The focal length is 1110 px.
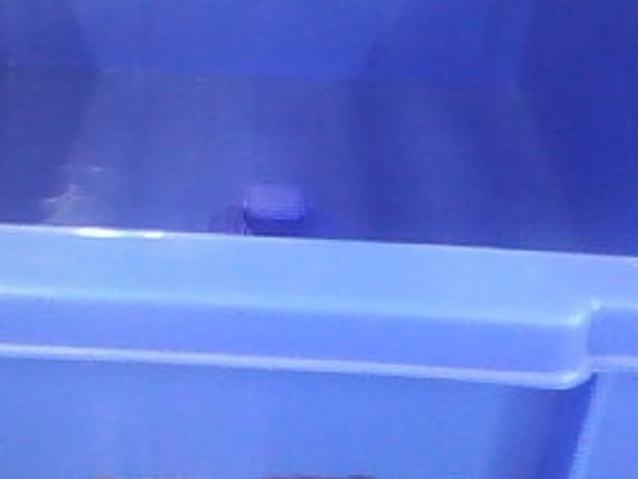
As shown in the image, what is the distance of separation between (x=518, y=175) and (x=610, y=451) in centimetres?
35.5

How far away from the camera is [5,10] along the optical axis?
639 millimetres

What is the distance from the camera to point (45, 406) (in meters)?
0.221

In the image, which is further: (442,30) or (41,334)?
(442,30)

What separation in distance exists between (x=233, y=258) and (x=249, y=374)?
0.083 ft

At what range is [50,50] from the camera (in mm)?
653

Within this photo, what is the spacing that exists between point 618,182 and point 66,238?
0.334 meters

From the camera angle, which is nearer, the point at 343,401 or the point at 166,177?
the point at 343,401

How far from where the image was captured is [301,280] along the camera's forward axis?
20.4 cm

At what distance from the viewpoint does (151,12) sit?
2.118 ft

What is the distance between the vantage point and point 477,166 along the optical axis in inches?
23.13

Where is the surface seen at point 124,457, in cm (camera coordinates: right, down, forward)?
(-4.1, 4.6, 23.1)

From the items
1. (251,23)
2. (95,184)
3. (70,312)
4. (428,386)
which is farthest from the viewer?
(251,23)

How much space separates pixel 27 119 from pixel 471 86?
26.1cm

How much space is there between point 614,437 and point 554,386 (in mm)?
30

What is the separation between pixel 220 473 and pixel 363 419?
3.4 centimetres

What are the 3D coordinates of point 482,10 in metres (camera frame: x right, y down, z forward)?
(0.094, -0.134, 0.655)

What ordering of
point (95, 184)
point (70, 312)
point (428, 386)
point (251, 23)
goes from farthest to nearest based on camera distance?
point (251, 23)
point (95, 184)
point (428, 386)
point (70, 312)

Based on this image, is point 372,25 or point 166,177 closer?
point 166,177

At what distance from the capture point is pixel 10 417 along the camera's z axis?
0.223m

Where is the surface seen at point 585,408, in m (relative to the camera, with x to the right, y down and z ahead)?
(0.052, 0.033, 0.221)

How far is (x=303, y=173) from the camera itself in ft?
1.872

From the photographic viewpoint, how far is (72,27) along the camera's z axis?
64.7cm
